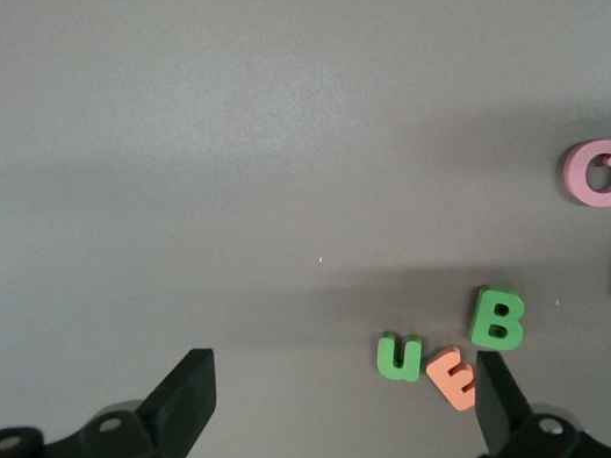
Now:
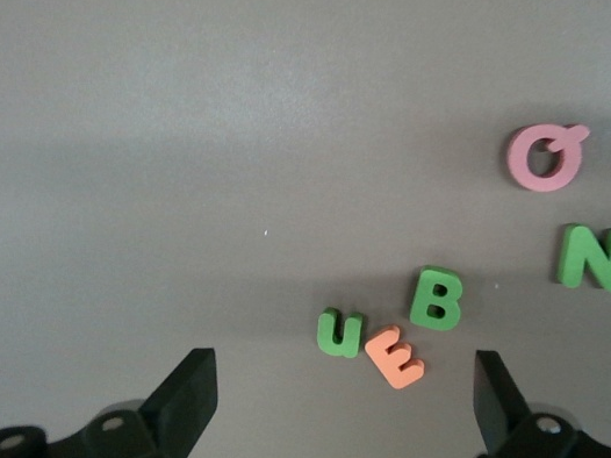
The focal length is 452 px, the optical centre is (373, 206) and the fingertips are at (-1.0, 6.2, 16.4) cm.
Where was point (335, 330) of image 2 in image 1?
[395, 354]
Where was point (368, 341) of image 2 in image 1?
[429, 363]
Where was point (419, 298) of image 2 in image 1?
[480, 318]
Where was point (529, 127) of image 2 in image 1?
[586, 143]
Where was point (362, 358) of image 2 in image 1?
[424, 381]
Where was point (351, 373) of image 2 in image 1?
[413, 397]
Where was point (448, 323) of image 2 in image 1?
[511, 343]
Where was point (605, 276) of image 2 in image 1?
out of view
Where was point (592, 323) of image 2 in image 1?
out of view
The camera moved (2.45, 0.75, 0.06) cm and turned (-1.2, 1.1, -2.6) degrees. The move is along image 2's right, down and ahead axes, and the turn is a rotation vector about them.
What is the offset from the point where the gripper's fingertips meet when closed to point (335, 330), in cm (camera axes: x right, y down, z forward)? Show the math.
Same point in image 1: (395, 354)
Lens distortion: small
With the camera's turn undone = (395, 354) rotated by (1.2, -1.1, 2.6) degrees = (380, 344)
Parallax in x = 380 - 335 = 45 px
Pixels from centre = 380 - 373 = 7 px
Depth = (focal length × move right - pixels from centre × move ahead) / parallax = (452 × 2.45 - 7 × 0.06) / 45 = (1107.4 - 0.42) / 45 = 1106.98 / 45 = 24.6 cm
Right of the camera = (x - centre x) × depth / focal length = (335 - 373) × 24.6 / 452 = -2.1 cm
Down from the camera = (y - centre y) × depth / focal length = (330 - 206) × 24.6 / 452 = 6.7 cm
From the fingertips = (right, down, depth) - fingertips = (-2.1, 6.7, 24.6) - (-1.0, 6.2, 16.4) = (-1.1, 0.5, 8.2) cm
Would closing now pinch that exact spot? no
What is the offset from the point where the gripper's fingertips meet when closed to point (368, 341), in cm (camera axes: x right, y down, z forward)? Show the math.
Same point in image 1: (429, 363)
Lens distortion: small
With the camera's turn undone = (429, 363) rotated by (1.2, -1.1, 2.6) degrees = (413, 354)
Parallax in x = 413 - 368 = 45 px
Pixels from centre = 413 - 373 = 40 px
Depth = (focal length × move right - pixels from centre × move ahead) / parallax = (452 × 2.45 - 40 × 0.06) / 45 = (1107.4 - 2.4) / 45 = 1105 / 45 = 24.6 cm
Right of the camera = (x - centre x) × depth / focal length = (368 - 373) × 24.6 / 452 = -0.3 cm
Down from the camera = (y - centre y) × depth / focal length = (341 - 206) × 24.6 / 452 = 7.3 cm
From the fingertips = (right, down, depth) - fingertips = (-0.3, 7.3, 24.6) - (-1.0, 6.2, 16.4) = (0.7, 1.1, 8.2) cm
Would closing now pinch that exact spot? no
